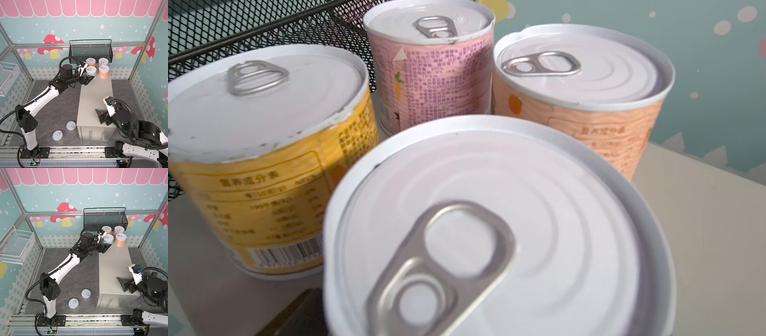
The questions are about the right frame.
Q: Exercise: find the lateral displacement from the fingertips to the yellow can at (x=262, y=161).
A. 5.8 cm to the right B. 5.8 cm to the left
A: B
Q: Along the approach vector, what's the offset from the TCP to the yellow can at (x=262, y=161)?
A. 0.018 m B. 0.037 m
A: A
